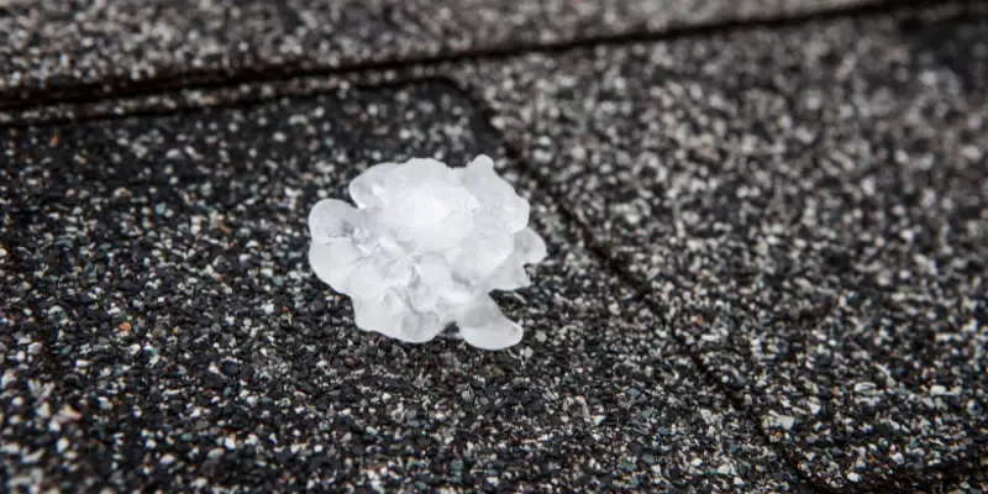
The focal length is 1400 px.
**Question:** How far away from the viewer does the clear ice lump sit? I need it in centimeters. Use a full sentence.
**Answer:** Judging by eye, the clear ice lump is 22.6 centimeters from the camera.

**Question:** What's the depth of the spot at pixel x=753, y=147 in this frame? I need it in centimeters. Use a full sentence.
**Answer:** Looking through the camera, the spot at pixel x=753, y=147 is about 28.5 centimeters away.

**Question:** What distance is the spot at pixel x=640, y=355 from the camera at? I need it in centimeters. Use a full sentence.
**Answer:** The spot at pixel x=640, y=355 appears at a camera distance of 23.6 centimeters.

